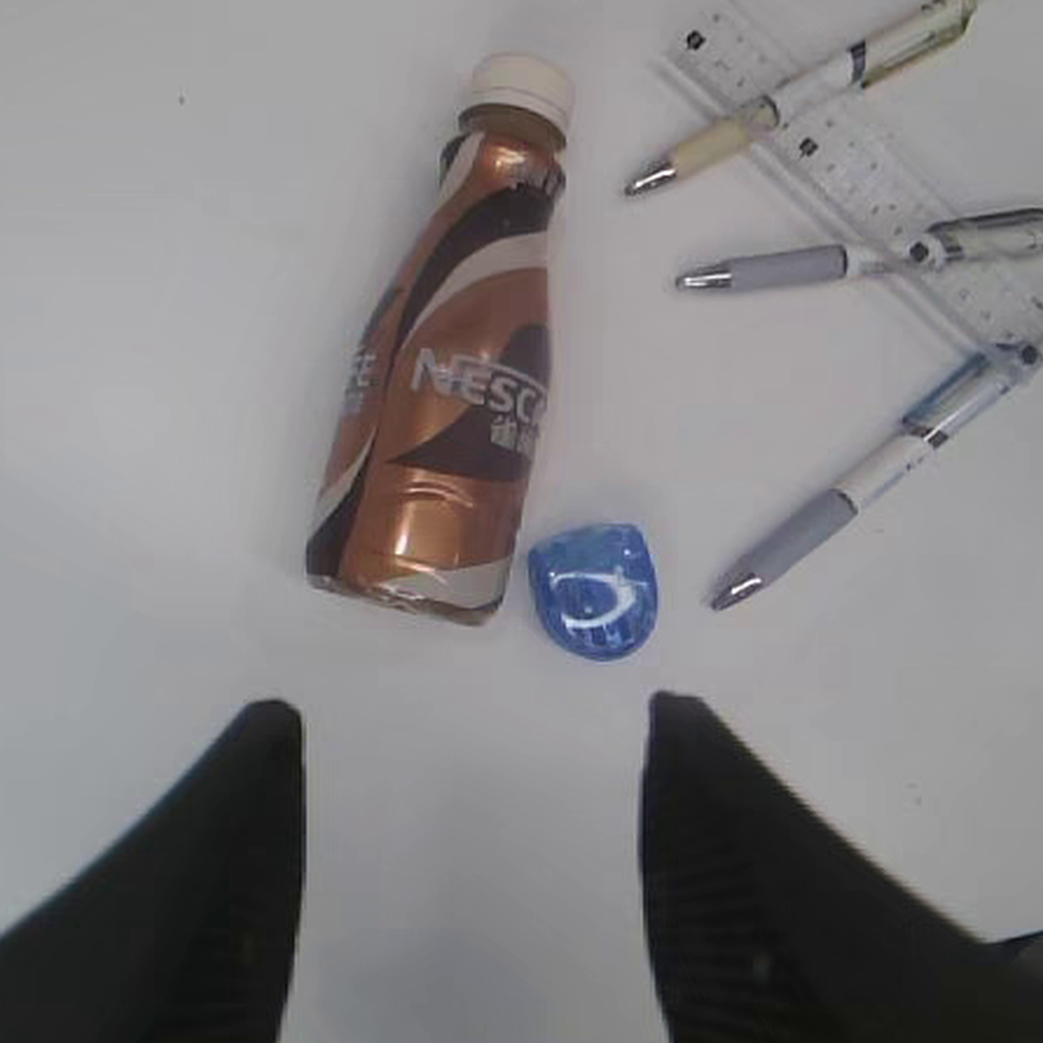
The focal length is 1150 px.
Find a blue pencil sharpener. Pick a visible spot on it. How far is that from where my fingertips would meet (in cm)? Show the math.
Where the fingertips would meet: at (477, 782), depth ≈ 12.0 cm
Blue pencil sharpener: at (595, 595), depth ≈ 34.7 cm
Ahead = object depth − fingertip depth = 34.7 − 12.0 = 22.7 cm
Right of the fingertips ≈ 4.0 cm
Down from the fingertips ≈ 0.3 cm
Total distance = √(ahead² + right² + down²) = √(22.7² + 4.0² + 0.3²) = 23.1 cm
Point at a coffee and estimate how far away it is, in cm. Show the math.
Location: (443, 403)
Edges: (397, 606), (525, 57)
Apparent span = √((525 − 397)² + (606 − 57)²) = 564 px
Real span ≈ 16.4 cm
Depth = focal length × real span / apparent span = 1150 × 16.4 / 564 = 33.4 cm
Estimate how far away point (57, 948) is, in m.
0.07
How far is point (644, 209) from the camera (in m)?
0.38
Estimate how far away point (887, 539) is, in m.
0.38
